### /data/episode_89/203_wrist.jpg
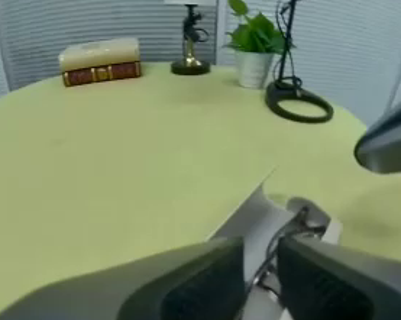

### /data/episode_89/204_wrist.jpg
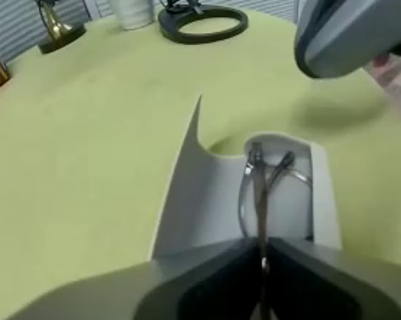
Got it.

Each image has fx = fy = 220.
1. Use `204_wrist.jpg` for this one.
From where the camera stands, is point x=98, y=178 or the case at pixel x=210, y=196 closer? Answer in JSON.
{"estimate": "case at pixel x=210, y=196"}
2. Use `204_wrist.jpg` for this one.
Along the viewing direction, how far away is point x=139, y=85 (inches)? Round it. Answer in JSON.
{"estimate_in": 10}
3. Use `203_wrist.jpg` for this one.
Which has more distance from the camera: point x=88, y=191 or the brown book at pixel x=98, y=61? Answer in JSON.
{"estimate": "brown book at pixel x=98, y=61"}
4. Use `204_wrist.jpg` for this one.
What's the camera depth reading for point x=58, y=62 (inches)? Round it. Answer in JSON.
{"estimate_in": 15}
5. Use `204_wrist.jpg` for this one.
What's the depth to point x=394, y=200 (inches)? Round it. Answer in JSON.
{"estimate_in": 4}
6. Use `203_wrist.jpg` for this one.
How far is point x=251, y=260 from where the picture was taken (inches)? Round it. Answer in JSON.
{"estimate_in": 7}
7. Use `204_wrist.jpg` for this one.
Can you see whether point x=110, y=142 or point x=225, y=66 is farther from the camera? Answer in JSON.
{"estimate": "point x=225, y=66"}
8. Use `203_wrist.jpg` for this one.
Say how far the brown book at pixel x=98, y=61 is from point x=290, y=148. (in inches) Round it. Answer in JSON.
{"estimate_in": 21}
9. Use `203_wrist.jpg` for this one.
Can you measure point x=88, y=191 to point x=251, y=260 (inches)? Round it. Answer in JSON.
{"estimate_in": 8}
